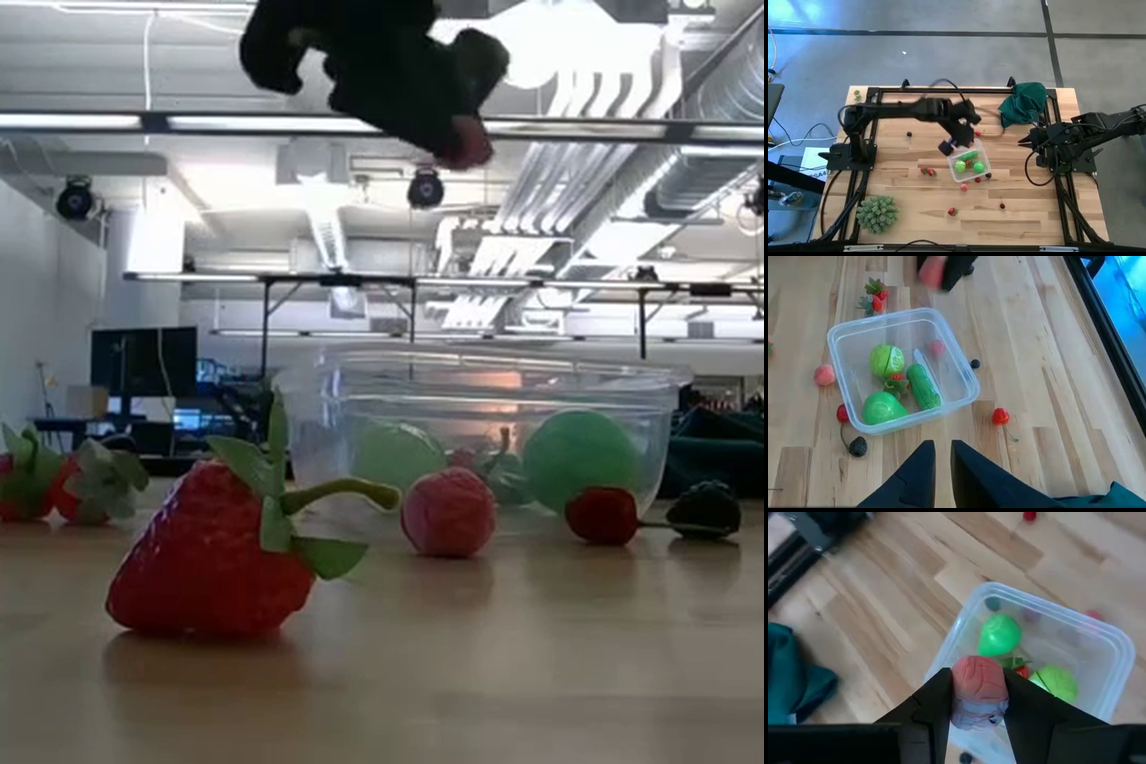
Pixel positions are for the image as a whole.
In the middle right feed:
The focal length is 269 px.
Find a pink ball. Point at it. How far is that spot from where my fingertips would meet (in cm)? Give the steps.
Where the fingertips would meet: pixel (944, 451), depth ≈ 10.9 cm
Pink ball: pixel (823, 374), depth ≈ 39.2 cm
Ahead = object depth - fingertip depth = 39.2 - 10.9 = 28.3 cm
Right of the fingertips ≈ -14.9 cm
Down from the fingertips ≈ -6.4 cm
Distance = sqrt(ahead^2 + right^2 + down^2) = sqrt(28.3^2 + (-14.9)^2 + (-6.4)^2) = 32.6 cm
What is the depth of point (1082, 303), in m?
0.544
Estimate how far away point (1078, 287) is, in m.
0.572
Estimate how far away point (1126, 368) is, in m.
0.460
